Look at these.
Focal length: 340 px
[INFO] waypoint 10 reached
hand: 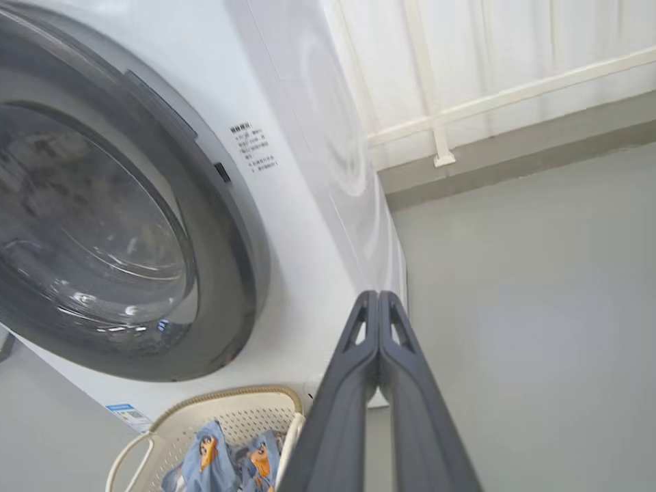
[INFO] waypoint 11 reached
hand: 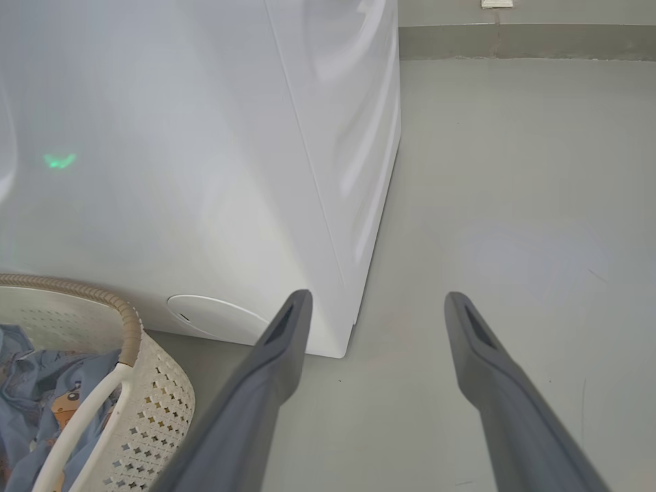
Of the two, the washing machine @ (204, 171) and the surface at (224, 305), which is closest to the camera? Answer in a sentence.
The washing machine @ (204, 171) sits closer.
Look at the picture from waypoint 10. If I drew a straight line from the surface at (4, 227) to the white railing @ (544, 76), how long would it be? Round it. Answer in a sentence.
The distance is about 130 cm.
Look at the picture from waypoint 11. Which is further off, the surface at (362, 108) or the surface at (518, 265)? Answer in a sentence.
The surface at (518, 265) is further.
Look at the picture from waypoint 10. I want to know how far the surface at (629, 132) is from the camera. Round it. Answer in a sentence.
It's 88 cm away.
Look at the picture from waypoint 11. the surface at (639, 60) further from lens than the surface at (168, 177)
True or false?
true
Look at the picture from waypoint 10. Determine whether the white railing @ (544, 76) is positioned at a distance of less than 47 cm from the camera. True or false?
false
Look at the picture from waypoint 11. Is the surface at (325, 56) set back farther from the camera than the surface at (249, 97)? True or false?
true
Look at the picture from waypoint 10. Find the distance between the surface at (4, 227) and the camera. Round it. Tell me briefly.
Around 48 cm.
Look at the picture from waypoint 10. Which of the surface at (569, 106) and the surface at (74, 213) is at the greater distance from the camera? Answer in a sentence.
The surface at (569, 106) is deeper.
